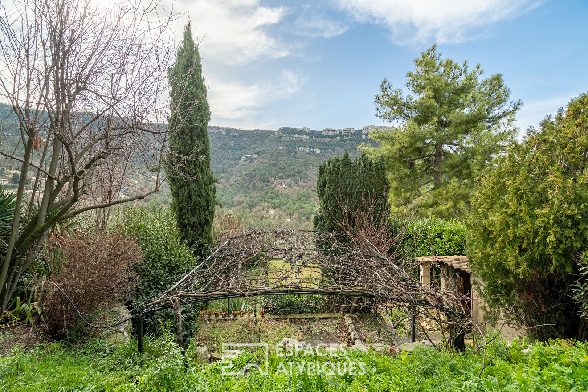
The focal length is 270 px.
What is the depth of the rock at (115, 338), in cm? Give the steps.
Edge pixels: (106, 342), (128, 334)
Actual span ≈ 31.5 cm
Apparent span = √((128 - 106)² + (342 - 334)²) = 23 px
Distance = focal length × actual span / apparent span = 270 × 31.5 / 23 = 369.8 cm
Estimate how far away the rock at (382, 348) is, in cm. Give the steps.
Edge pixels: (369, 344), (396, 352)
Actual span ≈ 41.9 cm
Apparent span = √((396 - 369)² + (352 - 344)²) = 28 px
Distance = focal length × actual span / apparent span = 270 × 41.9 / 28 = 404.0 cm
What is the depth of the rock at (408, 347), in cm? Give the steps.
Edge pixels: (398, 349), (421, 343)
Actual span ≈ 34.2 cm
Apparent span = √((421 - 398)² + (349 - 343)²) = 24 px
Distance = focal length × actual span / apparent span = 270 × 34.2 / 24 = 384.8 cm
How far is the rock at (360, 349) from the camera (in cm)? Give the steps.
Edge pixels: (350, 347), (368, 351)
Actual span ≈ 28.6 cm
Apparent span = √((368 - 350)² + (351 - 347)²) = 18 px
Distance = focal length × actual span / apparent span = 270 × 28.6 / 18 = 429.0 cm
